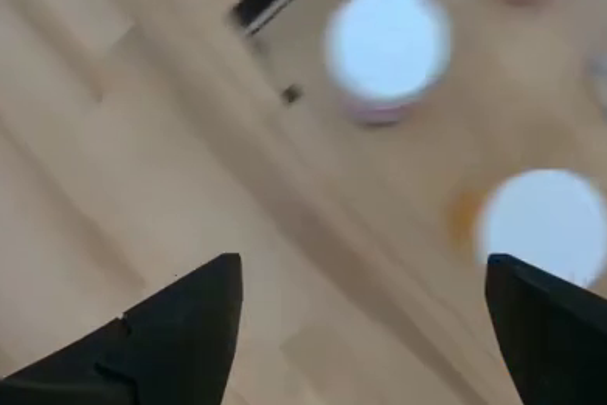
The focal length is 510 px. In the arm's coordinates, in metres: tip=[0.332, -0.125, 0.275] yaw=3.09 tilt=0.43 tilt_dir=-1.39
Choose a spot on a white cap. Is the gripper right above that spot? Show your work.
White cap: at (390, 25)
Going straight down, the gripper lands at: (372, 230)
Error right in the image ≈ 0.006 m
Error up in the image ≈ 0.075 m
Image right, in the arm's axes = (cos(yaw), sin(yaw)) = (cos(3.09), sin(3.09)) = (-0.999, 0.052)
Image up, in the arm's axes = (-sin(yaw), cos(yaw)) = (-0.052, -0.999)
Move = error right × image right + error up × image up = 0.006 × (-0.999, 0.052) + 0.075 × (-0.052, -0.999) = (-0.010, -0.075) m
Goal = tip + move = (0.332, -0.125) + (-0.010, -0.075) = (0.322, -0.200) m
Distance to move = √((-0.010)² + (-0.075)²) = 0.076 m
Lined up (within 0.02 m)? 0.076 ≥ 0.02, so no
